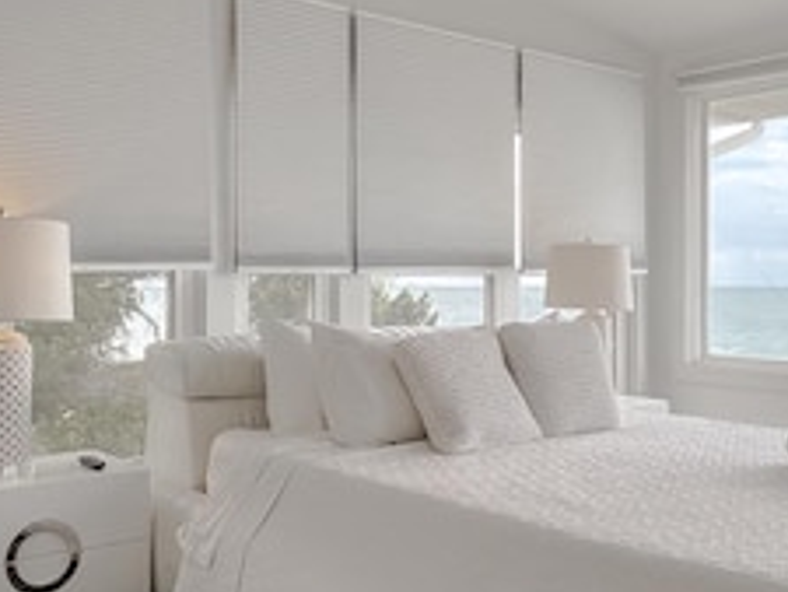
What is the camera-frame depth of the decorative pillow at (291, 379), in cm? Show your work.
Opposite edges: (281, 321), (299, 436)
Actual span across the line of sight ≈ 36.8 cm
Span in pixels = √((299 - 281)² + (436 - 321)²) = 116 px
Focal length ≈ 970 px
Depth = focal length × actual span / span in pixels = 970 × 36.8 / 116 = 307.7 cm
